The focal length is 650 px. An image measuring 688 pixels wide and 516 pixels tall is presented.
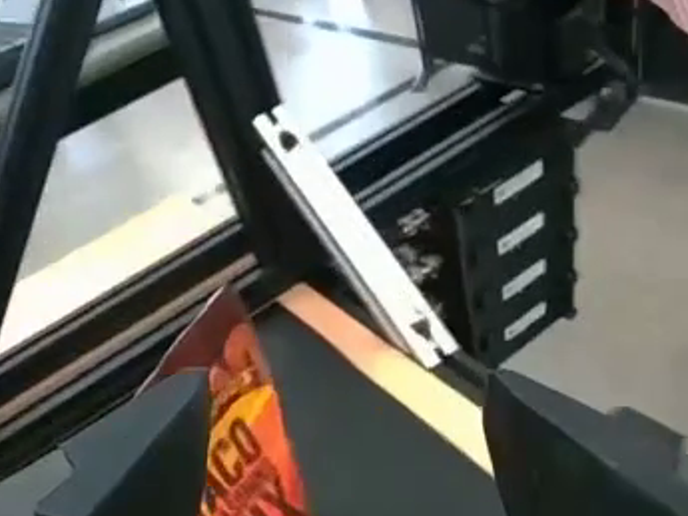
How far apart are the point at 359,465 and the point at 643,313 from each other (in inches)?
50.88

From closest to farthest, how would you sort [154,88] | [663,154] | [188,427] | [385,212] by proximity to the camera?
[188,427] < [385,212] < [154,88] < [663,154]

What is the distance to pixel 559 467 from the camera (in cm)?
8.4

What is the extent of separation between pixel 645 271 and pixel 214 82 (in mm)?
1404

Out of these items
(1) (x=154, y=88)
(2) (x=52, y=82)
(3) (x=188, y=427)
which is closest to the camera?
(3) (x=188, y=427)

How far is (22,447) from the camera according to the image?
0.31 metres

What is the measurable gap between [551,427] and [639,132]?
2065 millimetres

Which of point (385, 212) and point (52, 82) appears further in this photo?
point (385, 212)

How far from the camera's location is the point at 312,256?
1.224 feet

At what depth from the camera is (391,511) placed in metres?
0.25

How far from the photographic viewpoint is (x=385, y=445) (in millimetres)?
277

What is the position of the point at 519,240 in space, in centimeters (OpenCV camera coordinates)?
(12.5, -1.2, 47.8)

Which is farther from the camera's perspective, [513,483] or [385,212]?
[385,212]

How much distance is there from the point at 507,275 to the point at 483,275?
0.03 m

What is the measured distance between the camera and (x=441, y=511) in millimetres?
248

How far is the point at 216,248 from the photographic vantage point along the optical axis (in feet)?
1.32

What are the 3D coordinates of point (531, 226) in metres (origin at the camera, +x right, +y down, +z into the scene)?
(0.134, -0.022, 0.482)

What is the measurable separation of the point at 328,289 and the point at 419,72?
234.3 centimetres

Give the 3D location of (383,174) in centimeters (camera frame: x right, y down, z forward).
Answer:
(2.6, -5.7, 44.9)

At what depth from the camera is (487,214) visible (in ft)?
1.46

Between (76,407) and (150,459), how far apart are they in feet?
0.94

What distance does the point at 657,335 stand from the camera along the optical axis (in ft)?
4.43

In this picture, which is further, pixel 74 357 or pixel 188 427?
pixel 74 357
